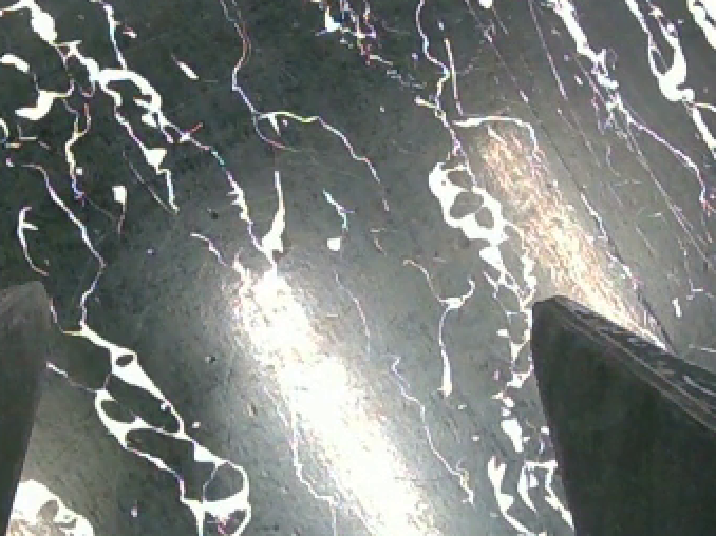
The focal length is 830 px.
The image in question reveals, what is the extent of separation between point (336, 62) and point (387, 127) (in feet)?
0.12

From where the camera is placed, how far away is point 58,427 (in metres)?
0.31

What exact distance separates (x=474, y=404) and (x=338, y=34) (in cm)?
17.0

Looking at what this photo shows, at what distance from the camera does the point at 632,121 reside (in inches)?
15.49

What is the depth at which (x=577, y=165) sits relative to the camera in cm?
38.3

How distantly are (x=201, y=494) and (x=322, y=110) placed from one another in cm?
16.5

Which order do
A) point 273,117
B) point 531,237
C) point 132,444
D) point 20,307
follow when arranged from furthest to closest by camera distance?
point 531,237 > point 273,117 > point 132,444 > point 20,307

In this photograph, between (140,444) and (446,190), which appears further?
(446,190)

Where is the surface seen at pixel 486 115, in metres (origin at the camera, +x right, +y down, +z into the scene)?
(0.058, -0.070, 0.373)

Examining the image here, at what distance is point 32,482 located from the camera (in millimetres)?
307

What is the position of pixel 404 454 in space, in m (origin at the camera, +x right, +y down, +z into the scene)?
(0.019, 0.076, 0.347)

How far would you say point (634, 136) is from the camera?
0.39 meters

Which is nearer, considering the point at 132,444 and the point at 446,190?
the point at 132,444

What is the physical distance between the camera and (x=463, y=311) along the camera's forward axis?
361 millimetres

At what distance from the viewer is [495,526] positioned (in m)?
0.35

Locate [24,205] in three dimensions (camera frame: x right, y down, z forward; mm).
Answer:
(-131, -24, 315)

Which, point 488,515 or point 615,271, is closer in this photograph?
point 488,515

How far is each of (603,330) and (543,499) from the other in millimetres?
256

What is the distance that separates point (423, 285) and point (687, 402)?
0.26m

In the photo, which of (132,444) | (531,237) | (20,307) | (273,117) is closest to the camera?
(20,307)

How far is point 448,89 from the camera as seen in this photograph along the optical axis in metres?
0.37

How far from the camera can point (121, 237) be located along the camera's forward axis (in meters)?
0.32

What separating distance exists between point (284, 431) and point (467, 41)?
7.53 inches
